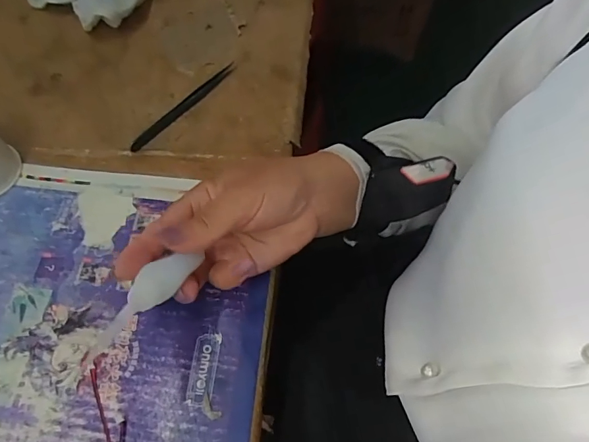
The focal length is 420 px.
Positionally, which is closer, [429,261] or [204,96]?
[429,261]

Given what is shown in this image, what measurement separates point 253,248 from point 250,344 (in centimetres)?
6.5

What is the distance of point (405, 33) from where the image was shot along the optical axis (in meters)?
1.492

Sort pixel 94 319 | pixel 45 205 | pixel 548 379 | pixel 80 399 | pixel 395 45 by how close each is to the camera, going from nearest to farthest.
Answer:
pixel 548 379 → pixel 80 399 → pixel 94 319 → pixel 45 205 → pixel 395 45

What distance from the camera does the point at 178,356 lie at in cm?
26.8

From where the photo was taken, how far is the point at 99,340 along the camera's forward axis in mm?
267

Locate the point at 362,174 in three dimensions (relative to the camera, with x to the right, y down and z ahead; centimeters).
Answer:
(4.4, -3.1, 30.4)

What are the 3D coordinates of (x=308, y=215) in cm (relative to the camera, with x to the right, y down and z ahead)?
(0.7, -0.3, 28.4)

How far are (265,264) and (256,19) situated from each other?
0.885 ft

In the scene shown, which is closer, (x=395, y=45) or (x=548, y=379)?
(x=548, y=379)

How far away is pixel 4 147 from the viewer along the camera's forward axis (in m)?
0.325

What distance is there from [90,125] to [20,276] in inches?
5.64

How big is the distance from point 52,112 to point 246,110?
0.561 feet

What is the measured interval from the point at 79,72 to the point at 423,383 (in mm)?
385

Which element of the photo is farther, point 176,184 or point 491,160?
point 176,184

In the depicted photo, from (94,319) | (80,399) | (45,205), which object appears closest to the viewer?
(80,399)

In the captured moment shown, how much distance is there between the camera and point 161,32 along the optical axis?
0.418m

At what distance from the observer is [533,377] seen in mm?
189

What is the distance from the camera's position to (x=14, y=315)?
27.0 cm

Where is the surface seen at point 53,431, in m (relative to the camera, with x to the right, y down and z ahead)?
(-0.150, 0.131, 0.238)

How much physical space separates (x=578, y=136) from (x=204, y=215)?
18.9 cm

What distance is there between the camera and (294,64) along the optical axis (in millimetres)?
406

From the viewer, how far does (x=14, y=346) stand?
0.259 metres
